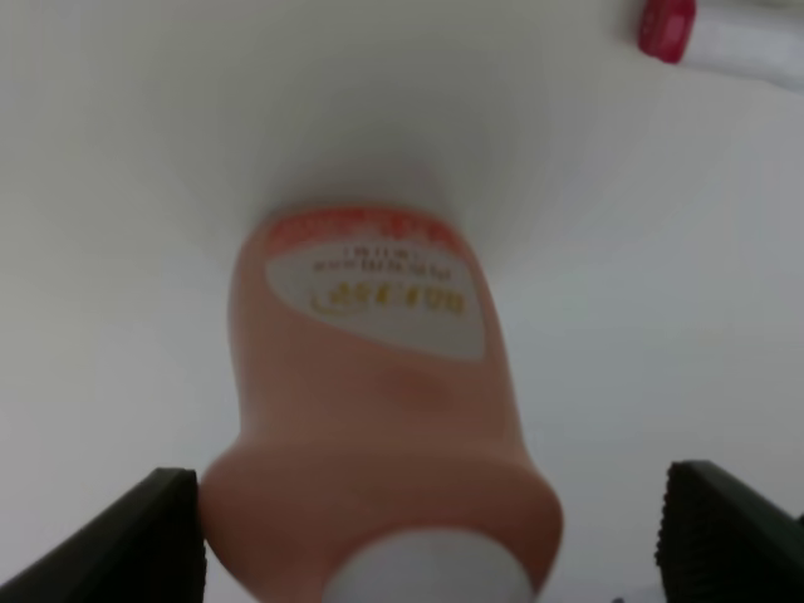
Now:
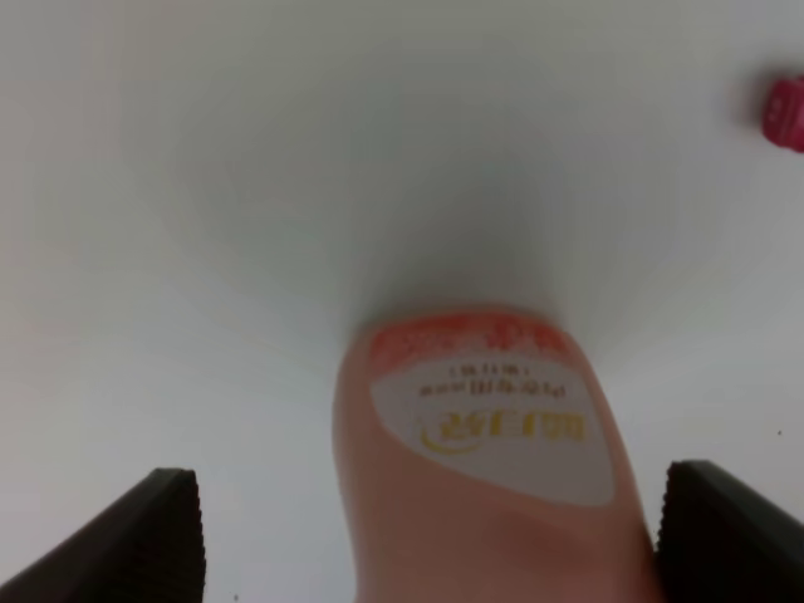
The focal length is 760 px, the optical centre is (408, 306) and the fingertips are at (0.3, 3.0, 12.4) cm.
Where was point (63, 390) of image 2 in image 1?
out of view
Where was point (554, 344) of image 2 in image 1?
[445, 239]
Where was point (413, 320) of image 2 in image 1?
[314, 211]
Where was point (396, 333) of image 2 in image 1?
[296, 221]
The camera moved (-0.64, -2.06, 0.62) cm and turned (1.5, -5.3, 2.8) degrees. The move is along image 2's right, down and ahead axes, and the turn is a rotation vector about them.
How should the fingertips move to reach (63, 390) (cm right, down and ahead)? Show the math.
Same point in image 1: out of view, so can't triangulate
Depth by eye ≈ 16.1 cm
Right of the camera = (x - centre x) × depth / focal length = (63 - 408) × 16.1 / 760 = -7.3 cm
Down from the camera = (y - centre y) × depth / focal length = (390 - 306) × 16.1 / 760 = 1.8 cm
From the fingertips = (right, down, depth) - fingertips = (-7.3, 1.8, 16.1) - (0.3, 3.0, 12.4) = (-7.6, -1.2, 3.7) cm
Between the fingers? no
